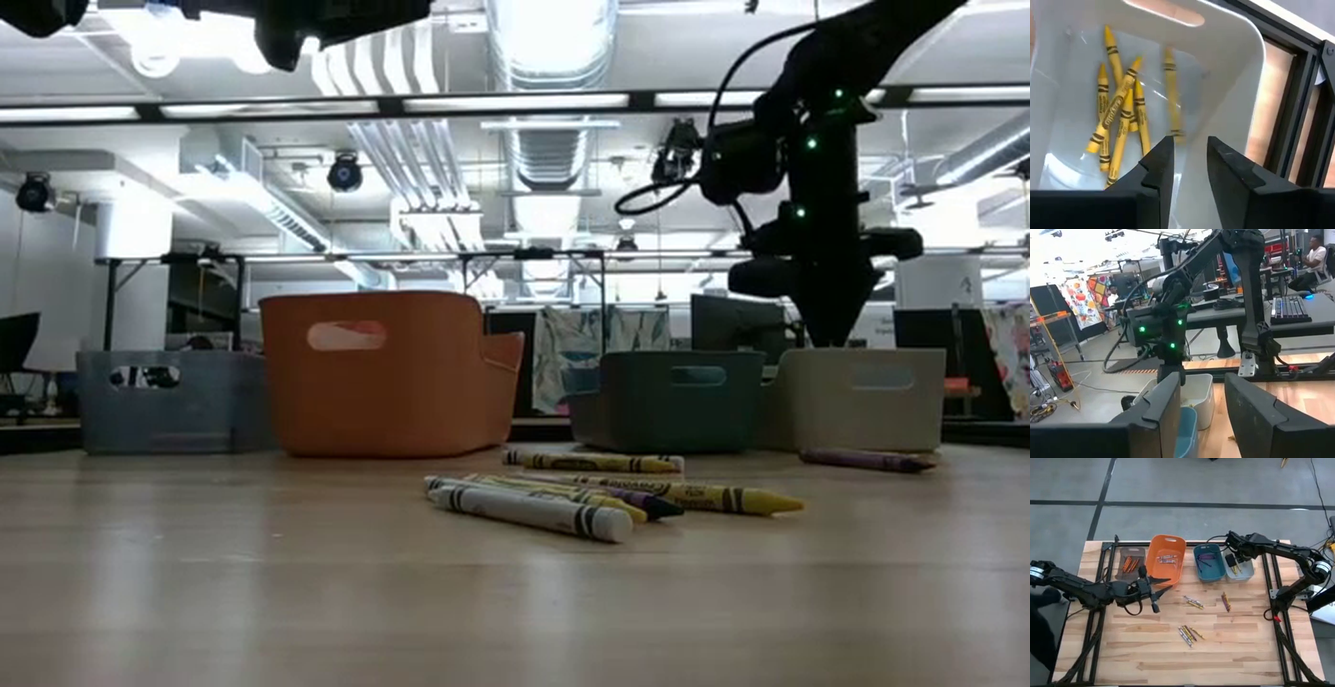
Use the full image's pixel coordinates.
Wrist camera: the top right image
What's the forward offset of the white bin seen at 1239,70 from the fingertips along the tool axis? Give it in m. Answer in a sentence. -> The white bin seen at 1239,70 lies ahead of the gripper tips, along the gripper axis, by 0.052 m.
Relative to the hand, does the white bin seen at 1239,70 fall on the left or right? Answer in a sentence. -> To line up with the white bin seen at 1239,70, the gripper must shift right.
